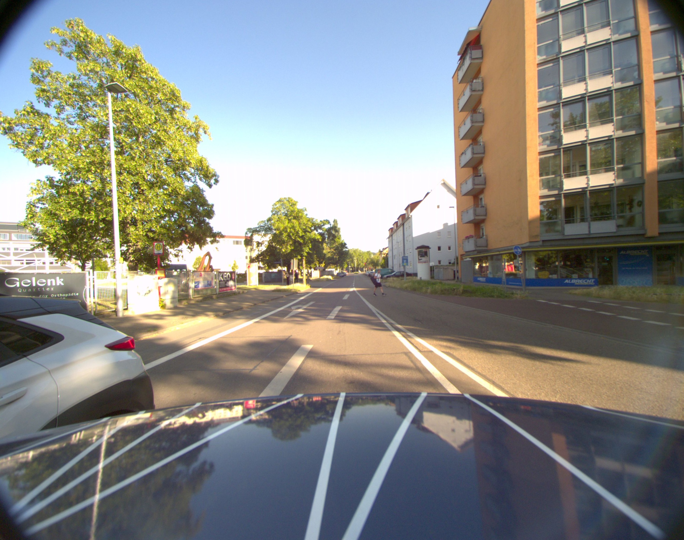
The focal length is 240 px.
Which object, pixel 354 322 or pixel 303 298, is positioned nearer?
pixel 354 322

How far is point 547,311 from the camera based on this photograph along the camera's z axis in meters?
9.31

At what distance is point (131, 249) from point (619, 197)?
94.2 ft

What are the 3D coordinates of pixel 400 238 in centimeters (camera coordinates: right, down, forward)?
(1458, -870, 6157)

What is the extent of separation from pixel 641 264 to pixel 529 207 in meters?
7.03

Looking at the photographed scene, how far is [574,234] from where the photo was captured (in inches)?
566

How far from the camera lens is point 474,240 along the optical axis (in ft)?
70.0

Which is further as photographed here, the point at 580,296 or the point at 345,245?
the point at 345,245

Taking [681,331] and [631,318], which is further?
[631,318]

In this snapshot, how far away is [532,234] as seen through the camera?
1518 centimetres

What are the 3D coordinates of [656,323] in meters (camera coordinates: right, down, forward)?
(9.21, 1.50, 7.05)

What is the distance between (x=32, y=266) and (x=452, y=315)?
338 ft

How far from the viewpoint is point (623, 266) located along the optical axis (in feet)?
47.9

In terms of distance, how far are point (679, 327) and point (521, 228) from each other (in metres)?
11.6

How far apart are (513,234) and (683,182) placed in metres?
7.63

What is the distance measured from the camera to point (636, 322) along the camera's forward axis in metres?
7.40

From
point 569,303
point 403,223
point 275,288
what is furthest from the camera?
point 403,223

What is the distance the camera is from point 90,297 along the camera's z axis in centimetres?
839

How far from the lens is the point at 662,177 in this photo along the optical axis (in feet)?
42.6

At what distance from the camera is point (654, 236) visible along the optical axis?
13.0m

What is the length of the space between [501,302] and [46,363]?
46.7ft

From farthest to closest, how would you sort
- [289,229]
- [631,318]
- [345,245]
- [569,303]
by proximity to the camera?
[345,245]
[289,229]
[569,303]
[631,318]

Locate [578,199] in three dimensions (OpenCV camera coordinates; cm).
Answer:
(1502, -470, 1537)
